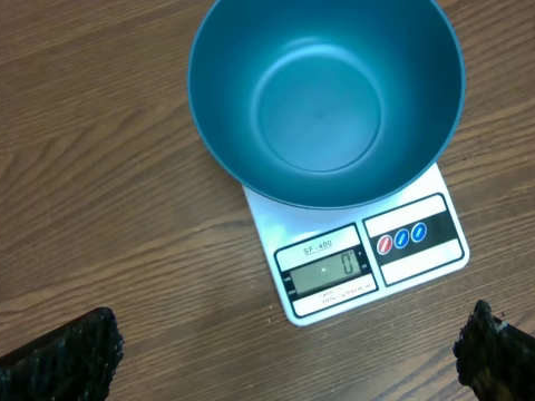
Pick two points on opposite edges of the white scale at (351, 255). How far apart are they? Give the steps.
Physical size ≈ 15.2 cm
Edges: (268, 259), (449, 197)
Apparent size = √((449 − 268)² + (259 − 197)²) = 191 px
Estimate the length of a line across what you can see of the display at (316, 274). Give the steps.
Physical size ≈ 5.2 cm
Edges: (294, 282), (357, 261)
Apparent size = √((357 − 294)² + (282 − 261)²) = 66 px
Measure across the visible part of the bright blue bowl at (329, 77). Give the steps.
Physical size ≈ 16.3 cm
Edges: (191, 104), (463, 104)
Apparent size = 463 − 191 = 272 px
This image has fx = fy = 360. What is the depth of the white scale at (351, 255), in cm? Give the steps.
Distance = focal length × physical size / apparent size = 360 × 15.2 / 191 = 28.6 cm
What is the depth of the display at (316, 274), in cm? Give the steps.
Distance = focal length × physical size / apparent size = 360 × 5.2 / 66 = 28.4 cm
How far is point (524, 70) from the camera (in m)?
0.328
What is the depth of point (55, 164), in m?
0.317
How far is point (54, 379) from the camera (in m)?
0.073
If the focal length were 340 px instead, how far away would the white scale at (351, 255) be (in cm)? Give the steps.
Distance = focal length × physical size / apparent size = 340 × 15.2 / 191 = 27.1 cm
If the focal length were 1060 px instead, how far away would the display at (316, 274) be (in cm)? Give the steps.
Distance = focal length × physical size / apparent size = 1060 × 5.2 / 66 = 83.5 cm
